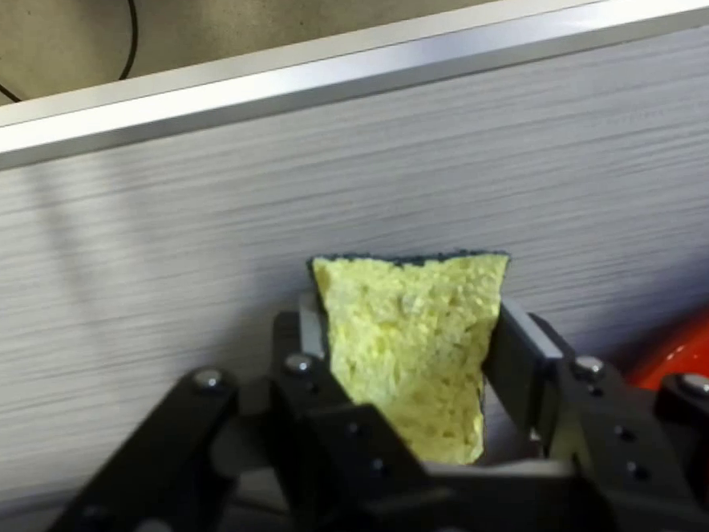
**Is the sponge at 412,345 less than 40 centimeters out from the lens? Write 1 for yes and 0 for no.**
1

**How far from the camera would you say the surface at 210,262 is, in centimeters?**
I'd estimate 17.6 centimeters.

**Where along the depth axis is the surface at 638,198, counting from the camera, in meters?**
Close to 0.184 meters.

